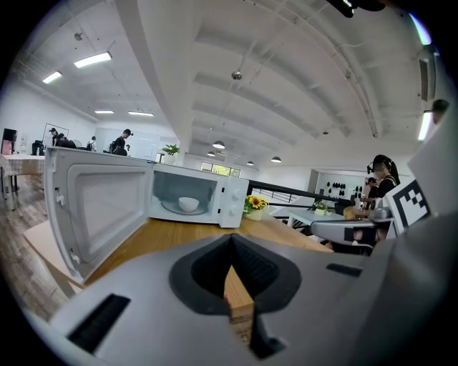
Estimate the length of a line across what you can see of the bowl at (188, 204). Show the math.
Physical span ≈ 9.4 cm
Edge pixels: (178, 204), (198, 204)
Span in pixels = 198 - 178 = 20 px
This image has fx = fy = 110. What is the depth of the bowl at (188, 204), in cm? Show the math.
Depth = focal length * physical span / span in pixels = 110 * 9.4 / 20 = 51.7 cm
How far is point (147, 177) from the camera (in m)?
0.353
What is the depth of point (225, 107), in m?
3.272
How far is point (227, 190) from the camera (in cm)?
47.9
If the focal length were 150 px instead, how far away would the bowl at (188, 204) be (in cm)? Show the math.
Depth = focal length * physical span / span in pixels = 150 * 9.4 / 20 = 70.5 cm
